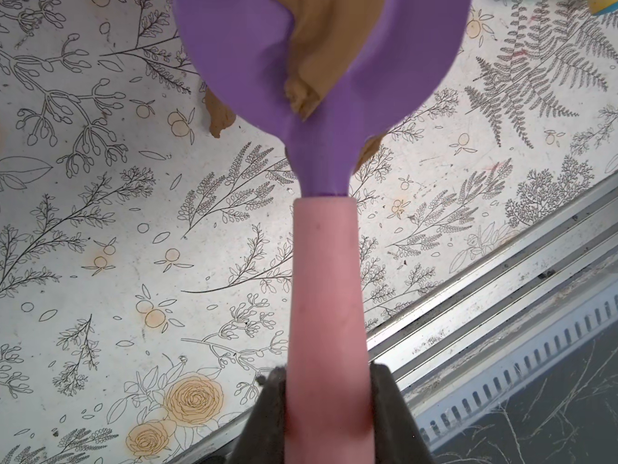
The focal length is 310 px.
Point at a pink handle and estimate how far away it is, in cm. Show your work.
Pixel: (330, 434)
Edge pixels: (289, 337), (366, 337)
Size in pixels = 366 − 289 = 77 px
True size ≈ 1.9 cm
Depth = focal length × true size / size in pixels = 310 × 1.9 / 77 = 7.6 cm
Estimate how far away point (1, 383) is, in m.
0.19
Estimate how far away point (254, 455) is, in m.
0.06
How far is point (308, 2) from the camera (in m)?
0.07
